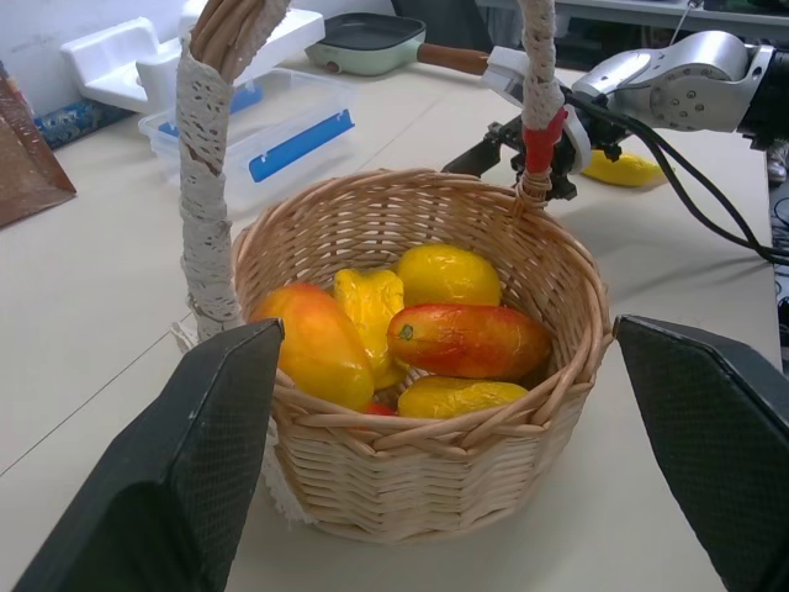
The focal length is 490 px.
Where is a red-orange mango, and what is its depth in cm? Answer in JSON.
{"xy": [469, 339], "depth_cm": 25.2}
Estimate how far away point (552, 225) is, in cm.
27.4
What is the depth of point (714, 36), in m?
0.335
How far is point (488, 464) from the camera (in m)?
0.206
